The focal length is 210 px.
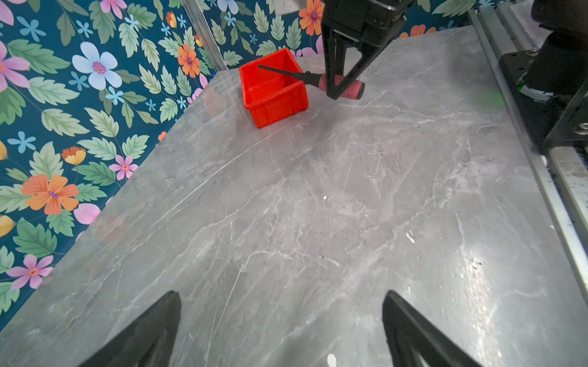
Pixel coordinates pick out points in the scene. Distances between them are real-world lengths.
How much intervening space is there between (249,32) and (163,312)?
75.3 cm

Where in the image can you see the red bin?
(270, 92)

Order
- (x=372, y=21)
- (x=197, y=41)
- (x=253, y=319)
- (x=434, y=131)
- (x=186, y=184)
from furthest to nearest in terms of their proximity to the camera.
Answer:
(x=197, y=41) > (x=186, y=184) > (x=434, y=131) > (x=253, y=319) > (x=372, y=21)

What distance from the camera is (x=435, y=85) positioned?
37.3cm

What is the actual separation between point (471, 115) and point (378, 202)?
0.203 metres

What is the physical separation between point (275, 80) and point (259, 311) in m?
0.514

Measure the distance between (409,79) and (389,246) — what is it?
1.089ft

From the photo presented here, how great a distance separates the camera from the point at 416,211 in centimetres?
25.4

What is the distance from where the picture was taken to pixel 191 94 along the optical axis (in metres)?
0.677

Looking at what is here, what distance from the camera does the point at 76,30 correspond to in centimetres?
42.3

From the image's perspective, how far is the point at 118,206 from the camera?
1.431ft

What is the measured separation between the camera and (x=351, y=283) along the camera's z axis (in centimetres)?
22.8

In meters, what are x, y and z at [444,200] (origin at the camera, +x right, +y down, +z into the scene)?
(0.193, 0.020, 0.252)

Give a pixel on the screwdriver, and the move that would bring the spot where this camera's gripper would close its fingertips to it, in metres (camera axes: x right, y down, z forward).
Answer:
(351,90), offset (0.080, -0.159, 0.163)

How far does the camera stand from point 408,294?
207 mm

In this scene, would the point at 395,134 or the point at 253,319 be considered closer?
the point at 253,319

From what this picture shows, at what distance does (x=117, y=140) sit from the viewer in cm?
49.8

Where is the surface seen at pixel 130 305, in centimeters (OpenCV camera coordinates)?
(-22.2, 16.2, 29.1)

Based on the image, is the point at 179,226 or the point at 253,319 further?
the point at 179,226
